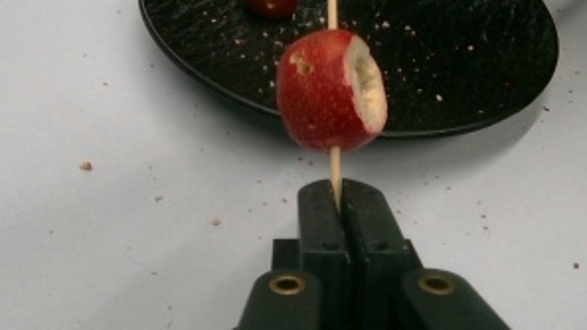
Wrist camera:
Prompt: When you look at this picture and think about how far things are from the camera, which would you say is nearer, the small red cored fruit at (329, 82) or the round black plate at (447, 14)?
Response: I'd say the small red cored fruit.

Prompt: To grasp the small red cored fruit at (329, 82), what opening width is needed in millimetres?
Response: I'd estimate 22mm.

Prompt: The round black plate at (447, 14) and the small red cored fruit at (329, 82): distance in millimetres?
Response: The distance is about 187mm.

